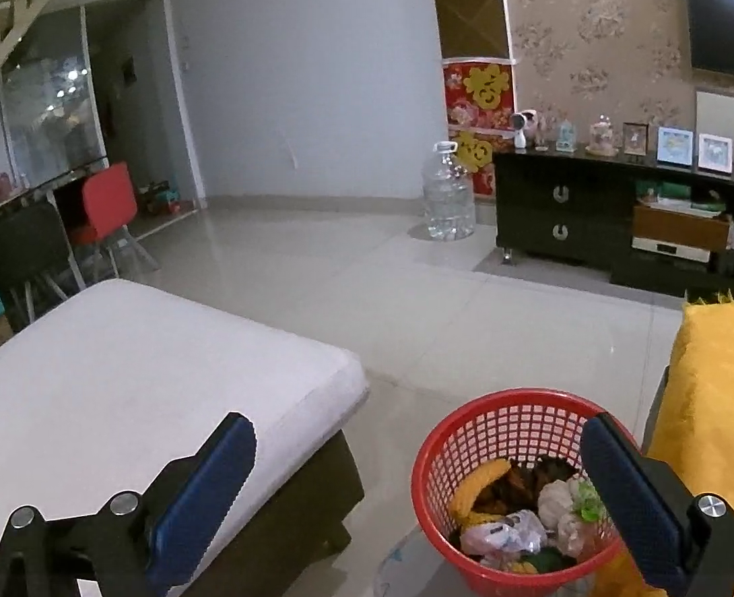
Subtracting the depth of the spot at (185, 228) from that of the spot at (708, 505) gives -287.4 cm.
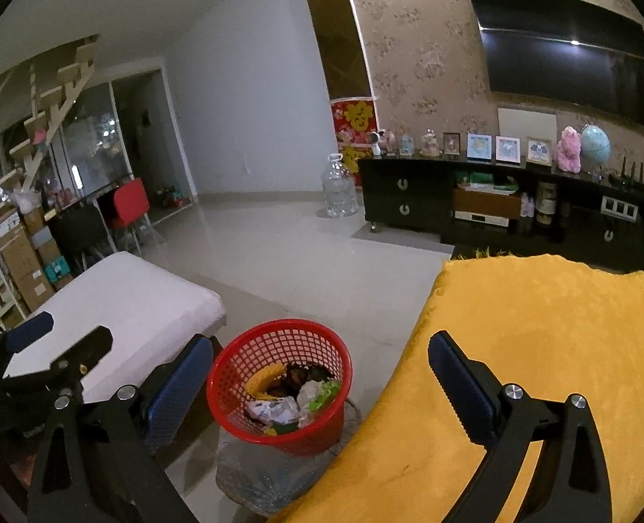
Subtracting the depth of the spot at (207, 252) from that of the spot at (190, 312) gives -130.9 cm.
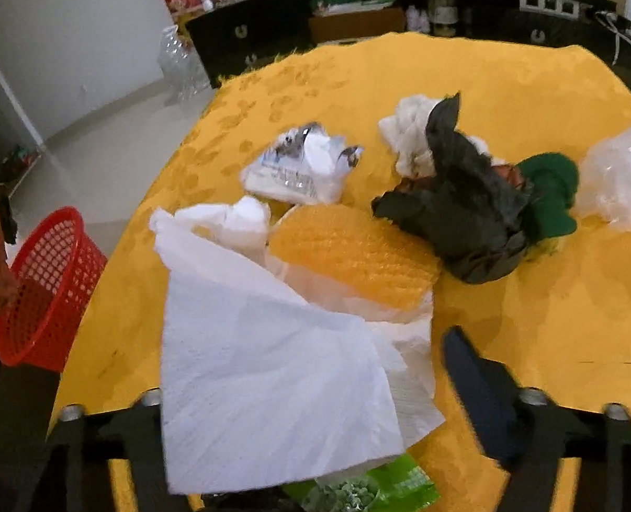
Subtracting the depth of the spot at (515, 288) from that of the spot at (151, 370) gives 2.7 cm.
